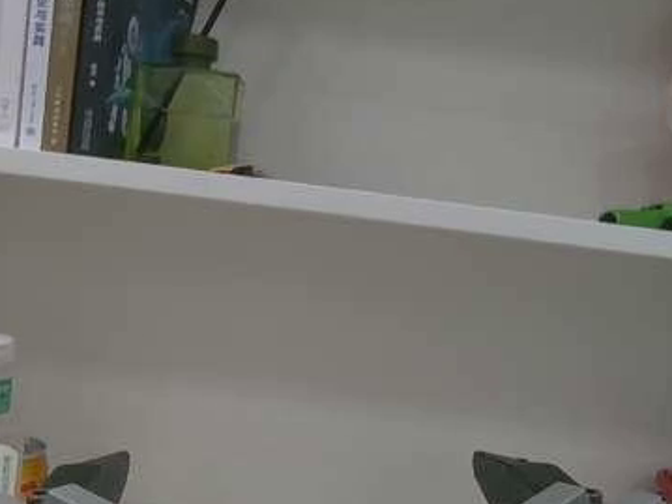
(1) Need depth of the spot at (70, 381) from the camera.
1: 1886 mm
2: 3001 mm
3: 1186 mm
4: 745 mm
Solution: 4
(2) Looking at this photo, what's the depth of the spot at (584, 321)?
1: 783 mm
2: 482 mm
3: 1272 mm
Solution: 1
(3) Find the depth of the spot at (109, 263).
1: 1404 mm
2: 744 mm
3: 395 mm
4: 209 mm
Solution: 2
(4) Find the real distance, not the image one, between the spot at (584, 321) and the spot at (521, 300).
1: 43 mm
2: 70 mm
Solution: 2
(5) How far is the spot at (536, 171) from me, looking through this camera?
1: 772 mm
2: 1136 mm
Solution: 1
